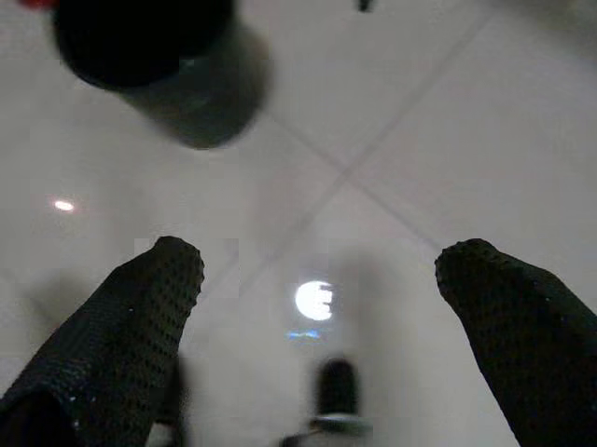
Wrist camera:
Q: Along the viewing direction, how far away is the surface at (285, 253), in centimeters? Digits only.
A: 65.9
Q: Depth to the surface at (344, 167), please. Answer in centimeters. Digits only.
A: 67.5
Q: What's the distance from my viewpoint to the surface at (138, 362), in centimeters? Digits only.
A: 6.8
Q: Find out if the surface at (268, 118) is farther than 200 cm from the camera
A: no
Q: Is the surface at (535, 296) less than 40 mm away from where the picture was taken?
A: no
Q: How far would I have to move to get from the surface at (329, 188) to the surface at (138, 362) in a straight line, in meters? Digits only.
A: 0.614
